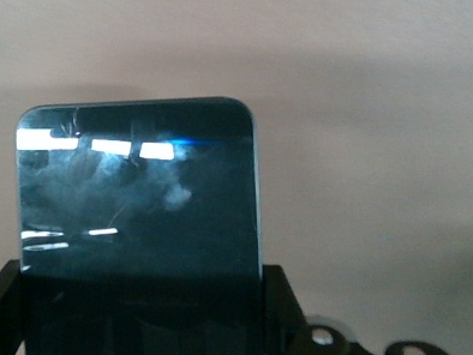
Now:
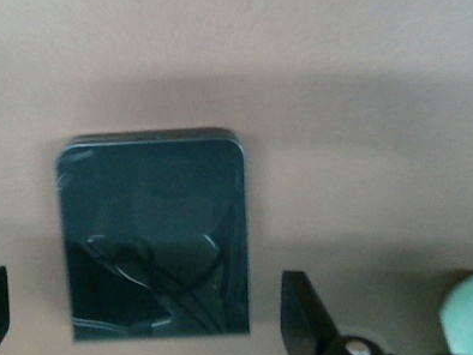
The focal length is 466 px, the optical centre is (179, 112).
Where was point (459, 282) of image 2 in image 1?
out of view
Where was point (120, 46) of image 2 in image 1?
[285, 47]
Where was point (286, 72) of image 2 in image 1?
[428, 74]
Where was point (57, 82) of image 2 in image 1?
[225, 78]
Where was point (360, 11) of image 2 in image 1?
out of view
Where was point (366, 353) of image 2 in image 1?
on the gripper
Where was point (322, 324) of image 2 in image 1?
on the gripper
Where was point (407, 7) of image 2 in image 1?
out of view
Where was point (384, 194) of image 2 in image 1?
out of view
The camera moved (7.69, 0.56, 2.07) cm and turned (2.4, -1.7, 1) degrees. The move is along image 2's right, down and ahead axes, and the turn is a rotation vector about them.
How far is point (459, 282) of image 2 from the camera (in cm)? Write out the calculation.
Match in image 1: out of view, so can't triangulate
Estimated depth ≈ 20.0 cm
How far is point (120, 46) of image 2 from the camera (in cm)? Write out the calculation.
Match in image 1: (285, 47)
Lens distortion: small
Corrected for the turn = (285, 47) rotated by (-2.4, 1.7, -1) degrees = (298, 64)
Parallax in x = 298 − 120 = 178 px
Pixels from centre = 298 − 179 = 119 px
Depth = (focal length × move right − pixels from centre × move ahead) ÷ parallax = (466 × 7.69 − 119 × 2.07) ÷ 178 = (3583.54 − 246.33) ÷ 178 = 3337.21 ÷ 178 = 18.7 cm
